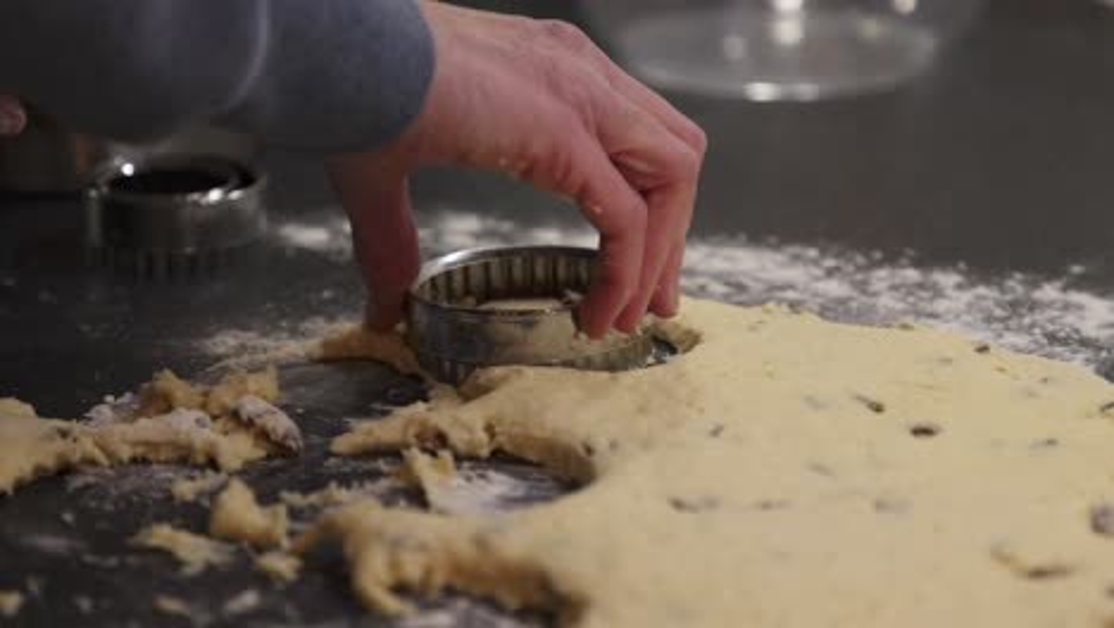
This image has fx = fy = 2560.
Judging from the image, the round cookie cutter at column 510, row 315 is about 7.0 cm long.
